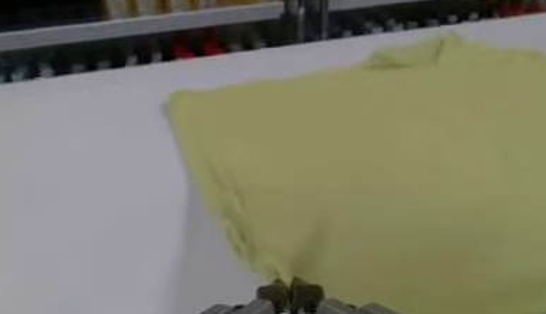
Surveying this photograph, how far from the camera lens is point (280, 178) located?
1.358 ft

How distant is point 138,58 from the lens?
129.4 centimetres

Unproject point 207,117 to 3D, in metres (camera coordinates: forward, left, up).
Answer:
(0.515, 0.073, 0.043)

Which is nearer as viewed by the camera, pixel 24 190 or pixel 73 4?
pixel 24 190

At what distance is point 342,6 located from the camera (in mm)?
1211

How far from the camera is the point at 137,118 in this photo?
0.532 metres

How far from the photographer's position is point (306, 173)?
41.7 cm

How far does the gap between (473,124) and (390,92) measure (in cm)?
10.4

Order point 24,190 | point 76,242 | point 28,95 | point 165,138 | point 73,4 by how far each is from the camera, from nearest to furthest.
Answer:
point 76,242 < point 24,190 < point 165,138 < point 28,95 < point 73,4

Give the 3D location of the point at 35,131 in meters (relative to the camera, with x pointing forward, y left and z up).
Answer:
(0.517, 0.268, 0.029)

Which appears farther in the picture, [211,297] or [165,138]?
[165,138]

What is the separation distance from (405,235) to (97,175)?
28.7cm

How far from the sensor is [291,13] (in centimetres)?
114.0

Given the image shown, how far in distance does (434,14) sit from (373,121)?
3.833ft

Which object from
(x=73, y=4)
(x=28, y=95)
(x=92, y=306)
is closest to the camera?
(x=92, y=306)

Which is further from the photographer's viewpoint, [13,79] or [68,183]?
[13,79]

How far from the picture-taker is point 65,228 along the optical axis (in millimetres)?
377

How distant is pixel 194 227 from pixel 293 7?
2.843ft

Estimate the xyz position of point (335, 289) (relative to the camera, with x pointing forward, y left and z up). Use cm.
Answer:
(30.5, -4.1, -8.8)

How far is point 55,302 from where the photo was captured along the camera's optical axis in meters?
0.311

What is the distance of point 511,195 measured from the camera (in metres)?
0.382

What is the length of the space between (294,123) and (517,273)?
0.258 m

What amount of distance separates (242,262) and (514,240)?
0.201m
